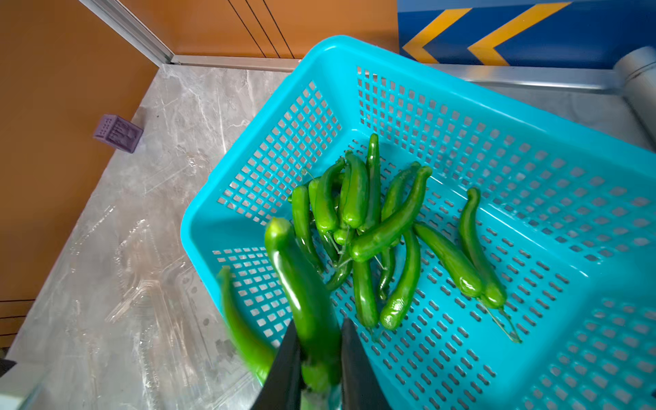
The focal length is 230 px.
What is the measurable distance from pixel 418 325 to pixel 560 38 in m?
0.319

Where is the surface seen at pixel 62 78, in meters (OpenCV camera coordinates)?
(-0.539, -0.237, 0.477)

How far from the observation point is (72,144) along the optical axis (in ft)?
1.662

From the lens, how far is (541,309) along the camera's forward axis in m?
0.200

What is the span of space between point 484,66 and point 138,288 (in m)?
0.614

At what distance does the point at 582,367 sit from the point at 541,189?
0.391ft

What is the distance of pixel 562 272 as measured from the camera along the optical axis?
20.2 centimetres

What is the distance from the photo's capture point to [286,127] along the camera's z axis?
26.2 centimetres

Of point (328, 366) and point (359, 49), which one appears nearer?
point (328, 366)

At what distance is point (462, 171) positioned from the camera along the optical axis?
8.93 inches

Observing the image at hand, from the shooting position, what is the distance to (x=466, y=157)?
0.684 ft

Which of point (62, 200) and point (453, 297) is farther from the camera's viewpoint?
point (62, 200)

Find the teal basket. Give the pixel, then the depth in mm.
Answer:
(391,64), 205 mm

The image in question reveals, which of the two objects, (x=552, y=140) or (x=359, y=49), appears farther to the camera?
(x=359, y=49)

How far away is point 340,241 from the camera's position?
23.5 centimetres

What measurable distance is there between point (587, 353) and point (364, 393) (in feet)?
0.704

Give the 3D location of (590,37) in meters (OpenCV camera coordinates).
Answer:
(0.273, -0.154, 0.233)

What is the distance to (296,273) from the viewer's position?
0.268 ft
